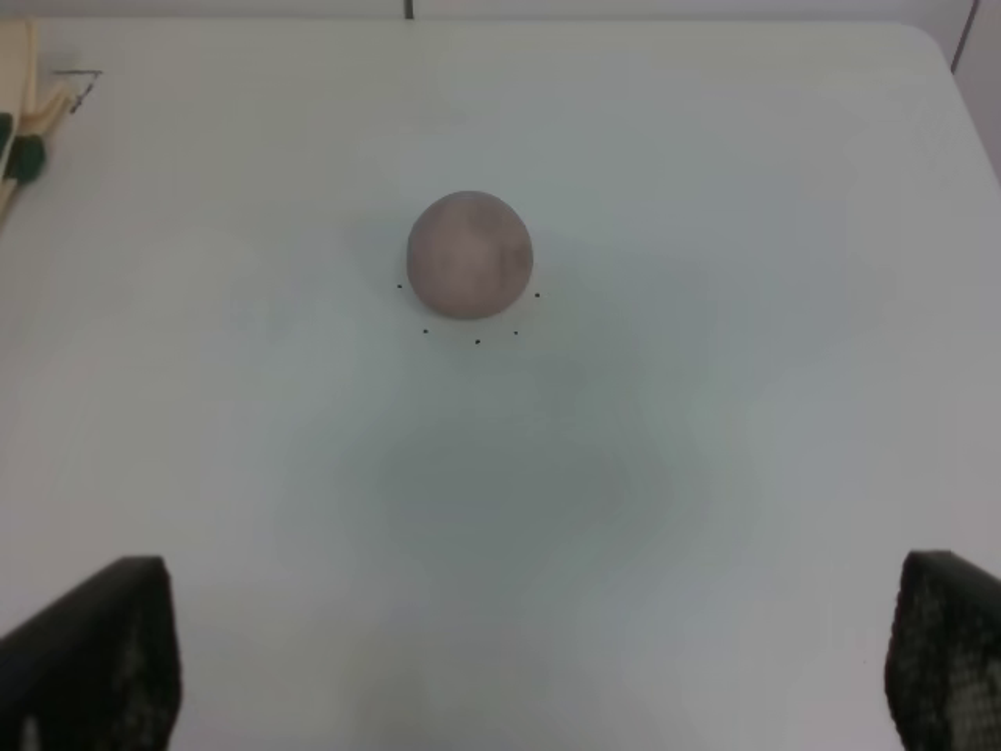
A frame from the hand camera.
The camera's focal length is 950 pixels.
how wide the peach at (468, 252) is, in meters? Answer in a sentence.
The true width of the peach at (468, 252) is 0.065 m.
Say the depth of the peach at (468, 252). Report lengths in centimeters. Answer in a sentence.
The z-distance from the camera to the peach at (468, 252) is 47.7 cm.
